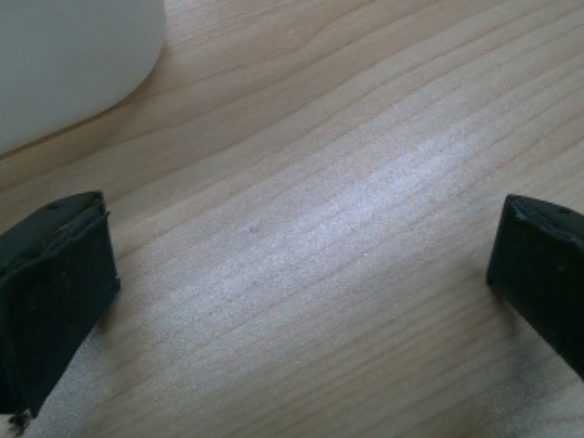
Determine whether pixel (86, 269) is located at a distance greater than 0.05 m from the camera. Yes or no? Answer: yes
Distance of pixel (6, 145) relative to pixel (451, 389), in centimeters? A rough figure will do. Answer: 13
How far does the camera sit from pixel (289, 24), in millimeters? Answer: 131
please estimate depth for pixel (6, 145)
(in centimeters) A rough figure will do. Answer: 10
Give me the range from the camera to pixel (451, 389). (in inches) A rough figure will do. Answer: 4
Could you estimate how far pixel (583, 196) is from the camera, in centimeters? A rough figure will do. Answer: 11
